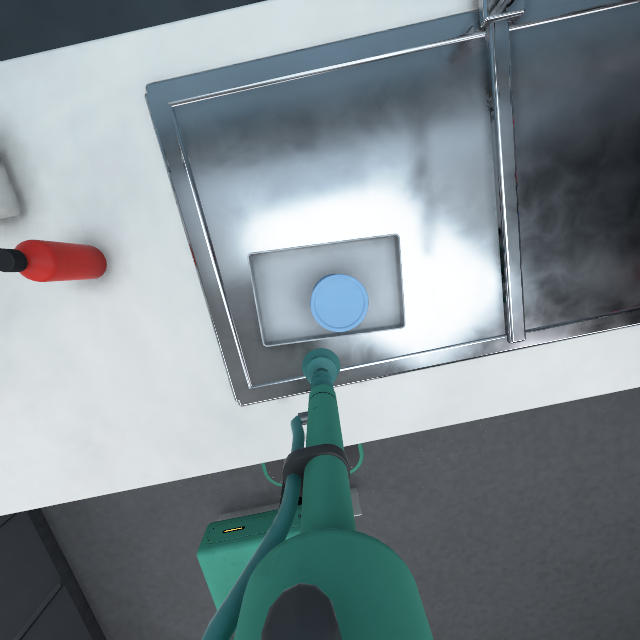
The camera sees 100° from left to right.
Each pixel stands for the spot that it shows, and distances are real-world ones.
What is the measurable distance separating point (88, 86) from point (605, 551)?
322.0cm

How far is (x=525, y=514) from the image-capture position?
1683mm

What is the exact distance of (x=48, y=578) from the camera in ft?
5.073

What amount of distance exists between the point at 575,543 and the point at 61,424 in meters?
2.791

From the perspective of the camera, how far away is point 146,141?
411mm

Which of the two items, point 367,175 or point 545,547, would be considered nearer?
point 367,175

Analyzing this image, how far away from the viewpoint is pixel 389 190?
1.418 ft

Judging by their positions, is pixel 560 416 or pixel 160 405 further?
pixel 560 416

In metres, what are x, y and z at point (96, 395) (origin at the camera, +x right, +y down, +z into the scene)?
(-0.413, 0.139, 0.491)

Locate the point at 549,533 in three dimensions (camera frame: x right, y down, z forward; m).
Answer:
(1.482, 1.379, 1.717)

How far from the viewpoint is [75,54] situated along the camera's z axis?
0.387 m

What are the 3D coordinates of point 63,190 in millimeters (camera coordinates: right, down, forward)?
(-407, -205, 422)

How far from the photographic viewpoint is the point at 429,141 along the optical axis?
0.420 m

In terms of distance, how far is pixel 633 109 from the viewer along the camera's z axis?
41.8cm

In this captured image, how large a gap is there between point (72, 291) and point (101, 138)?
25.0cm

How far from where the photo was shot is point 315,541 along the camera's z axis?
2.40 inches

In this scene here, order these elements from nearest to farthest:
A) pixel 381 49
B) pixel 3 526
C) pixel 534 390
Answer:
pixel 381 49 < pixel 534 390 < pixel 3 526

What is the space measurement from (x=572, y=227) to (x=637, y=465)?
2193mm

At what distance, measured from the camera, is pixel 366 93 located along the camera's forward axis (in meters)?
0.404

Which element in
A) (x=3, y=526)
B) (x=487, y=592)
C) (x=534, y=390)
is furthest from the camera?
(x=487, y=592)

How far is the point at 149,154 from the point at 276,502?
1.822 metres

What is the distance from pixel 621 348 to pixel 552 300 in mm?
176

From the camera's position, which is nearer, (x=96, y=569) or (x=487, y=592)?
(x=96, y=569)
